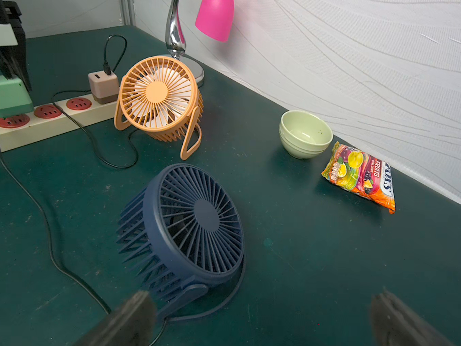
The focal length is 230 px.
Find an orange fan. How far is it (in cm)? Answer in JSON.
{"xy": [160, 100], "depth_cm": 38.8}
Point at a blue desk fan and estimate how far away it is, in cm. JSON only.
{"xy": [181, 234], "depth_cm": 21.6}
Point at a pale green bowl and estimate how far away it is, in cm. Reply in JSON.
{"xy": [308, 132], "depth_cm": 53.8}
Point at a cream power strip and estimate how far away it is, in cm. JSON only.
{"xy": [20, 130], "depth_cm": 35.1}
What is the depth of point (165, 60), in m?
0.399
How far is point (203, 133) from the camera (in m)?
0.500
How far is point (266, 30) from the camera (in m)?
0.599
